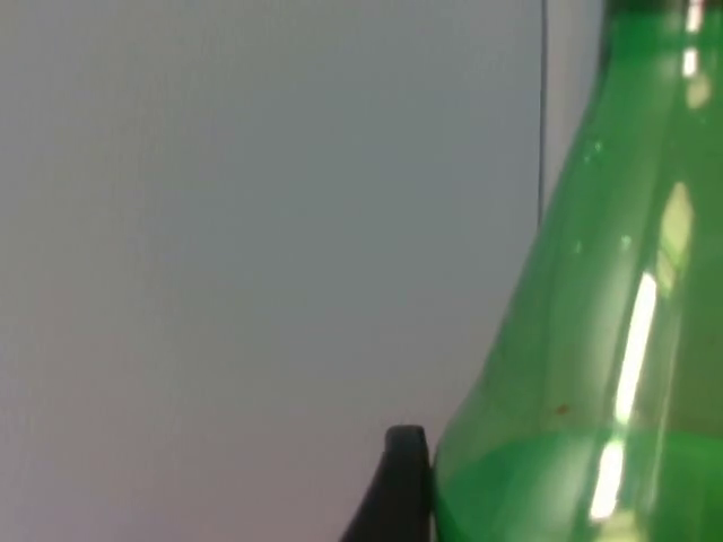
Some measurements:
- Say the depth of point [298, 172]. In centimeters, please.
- 21.1 centimeters.
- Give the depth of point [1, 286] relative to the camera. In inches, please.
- 7.1 inches.
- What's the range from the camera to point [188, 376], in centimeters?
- 21.2 centimeters.
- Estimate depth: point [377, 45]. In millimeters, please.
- 212 millimeters.
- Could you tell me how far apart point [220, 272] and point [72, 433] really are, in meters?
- 0.061 meters.
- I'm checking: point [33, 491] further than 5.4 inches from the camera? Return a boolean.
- True
